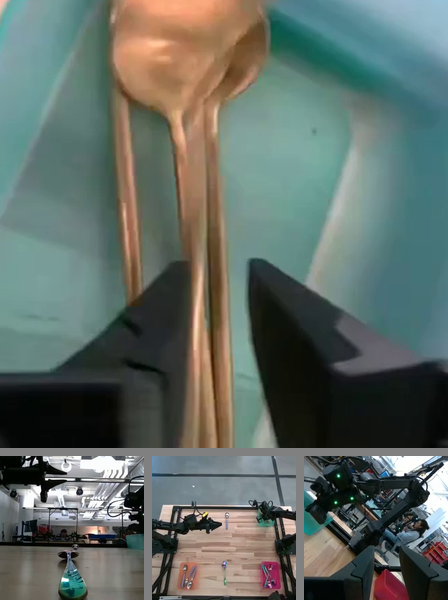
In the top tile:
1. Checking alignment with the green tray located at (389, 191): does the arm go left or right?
right
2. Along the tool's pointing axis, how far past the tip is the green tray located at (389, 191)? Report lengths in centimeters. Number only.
6.7
